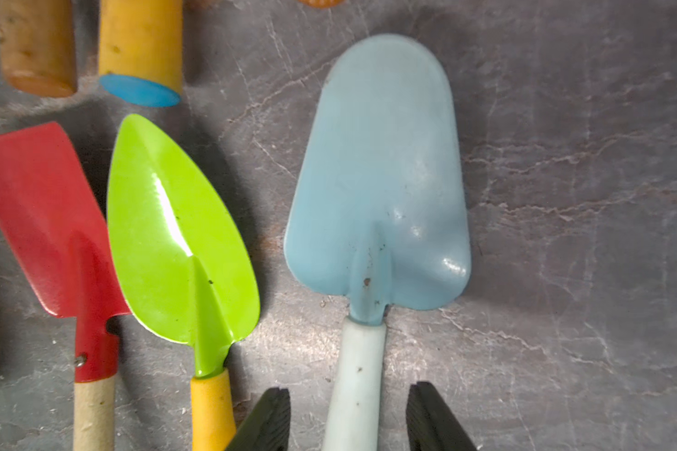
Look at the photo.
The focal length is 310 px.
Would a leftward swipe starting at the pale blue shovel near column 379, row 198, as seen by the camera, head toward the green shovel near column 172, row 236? yes
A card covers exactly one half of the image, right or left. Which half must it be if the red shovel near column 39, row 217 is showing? right
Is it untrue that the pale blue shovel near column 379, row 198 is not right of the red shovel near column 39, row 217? yes
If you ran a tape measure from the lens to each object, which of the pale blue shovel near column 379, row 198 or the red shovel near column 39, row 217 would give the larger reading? the red shovel
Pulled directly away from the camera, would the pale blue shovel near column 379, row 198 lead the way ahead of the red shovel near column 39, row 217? no
